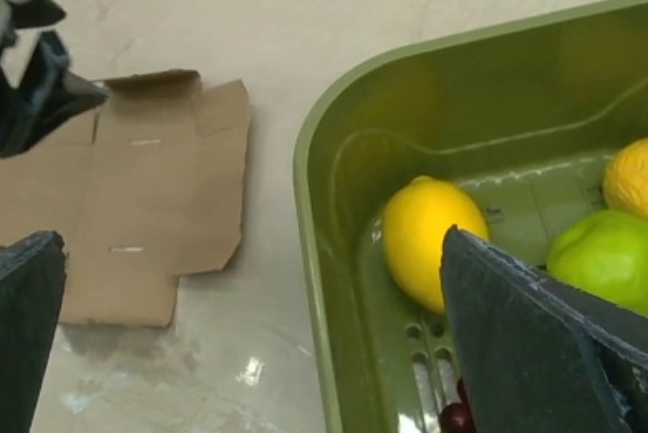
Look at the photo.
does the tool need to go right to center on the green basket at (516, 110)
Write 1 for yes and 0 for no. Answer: 1
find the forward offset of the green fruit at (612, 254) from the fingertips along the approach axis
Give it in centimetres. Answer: ~10.7 centimetres
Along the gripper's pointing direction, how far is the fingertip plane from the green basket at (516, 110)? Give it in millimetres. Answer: ~210 millimetres
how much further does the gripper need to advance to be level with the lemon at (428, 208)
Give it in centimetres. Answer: ~15.3 centimetres
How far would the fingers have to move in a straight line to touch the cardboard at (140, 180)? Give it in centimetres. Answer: ~43.6 centimetres
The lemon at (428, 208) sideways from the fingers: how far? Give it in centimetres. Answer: Right: 10.8 centimetres
